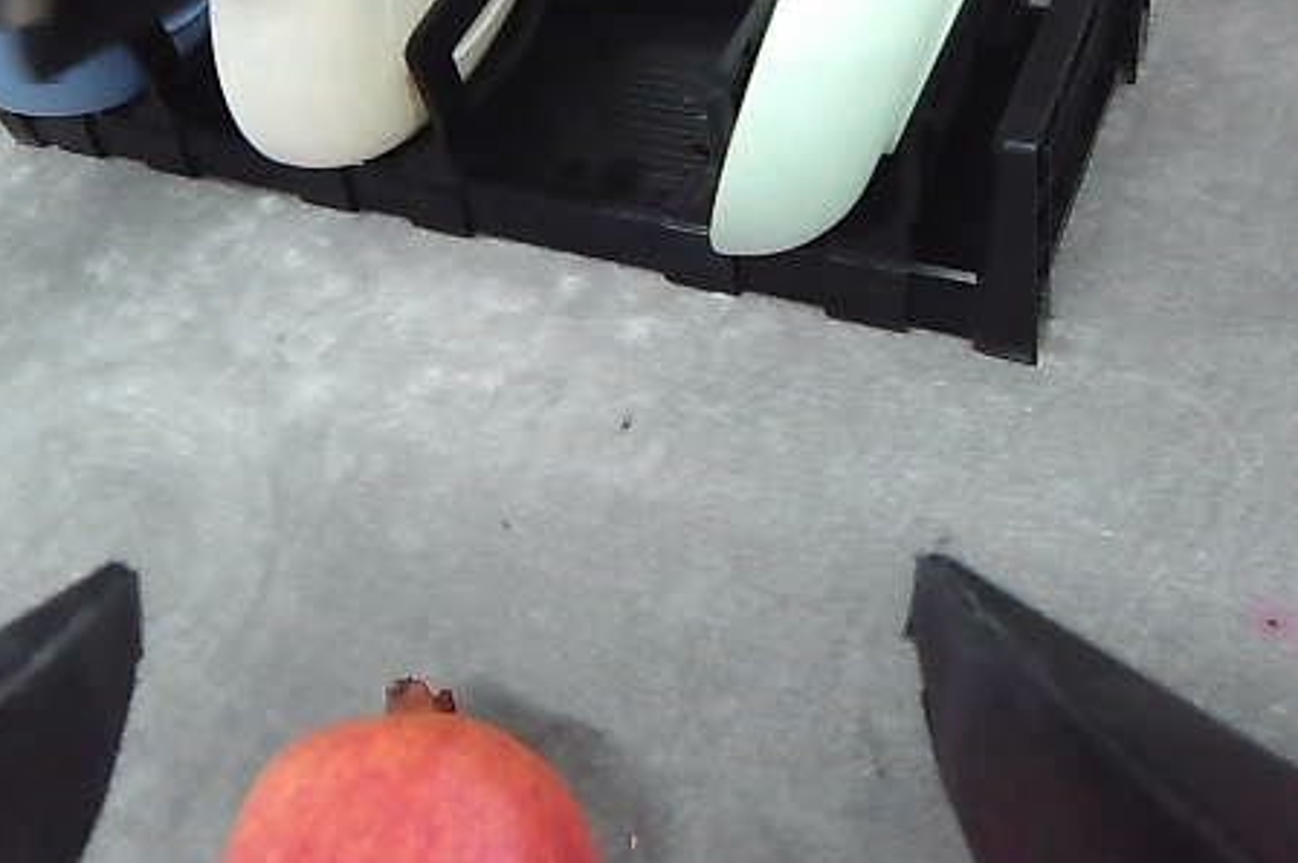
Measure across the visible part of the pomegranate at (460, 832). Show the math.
True size ≈ 7.0 cm
Endpoints: (230, 832), (589, 832)
Size in pixels = 589 - 230 = 359 px
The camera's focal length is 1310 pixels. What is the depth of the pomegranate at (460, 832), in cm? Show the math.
Distance = focal length · true size / size in pixels = 1310 · 7.0 / 359 = 25.5 cm
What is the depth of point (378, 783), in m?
0.25
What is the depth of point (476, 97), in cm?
42.3
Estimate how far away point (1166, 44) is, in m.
0.39
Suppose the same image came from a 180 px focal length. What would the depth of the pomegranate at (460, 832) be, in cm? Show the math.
Distance = focal length · true size / size in pixels = 180 · 7.0 / 359 = 3.5 cm
